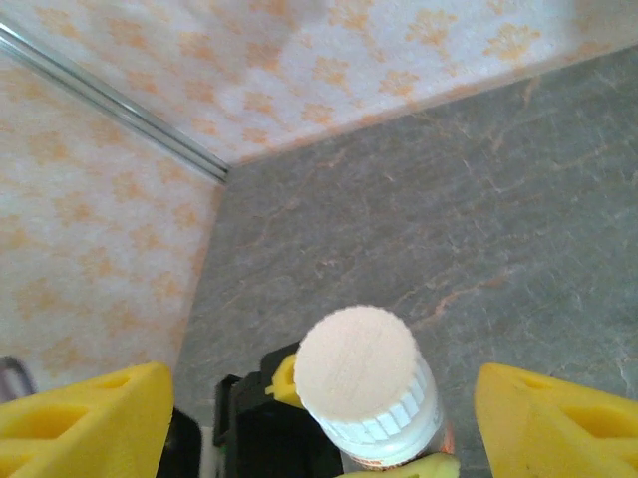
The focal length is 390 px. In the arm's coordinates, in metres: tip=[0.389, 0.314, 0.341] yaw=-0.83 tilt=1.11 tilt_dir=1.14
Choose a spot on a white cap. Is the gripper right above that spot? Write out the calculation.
White cap: pixel (364, 382)
Spot straight below the gripper: (383, 394)
Gap right in the picture ≈ -0.006 m
Gap up in the picture ≈ 0.004 m
Picture right, in the arm's axes = (cos(yaw), sin(yaw)) = (cos(-0.83), sin(-0.83)) = (0.675, -0.738)
Picture up, in the arm's axes = (-sin(yaw), cos(yaw)) = (0.738, 0.675)
Move = gap right × picture right + gap up × picture up = -0.006 × (0.675, -0.738) + 0.004 × (0.738, 0.675) = (-0.001, 0.007) m
New position = tip + move = (0.389, 0.314) + (-0.001, 0.007) = (0.388, 0.321) m
Length of the move = √((-0.001)² + 0.007²) = 0.007 m
Lined up (within 0.02 m)? 0.007 < 0.02, so yes
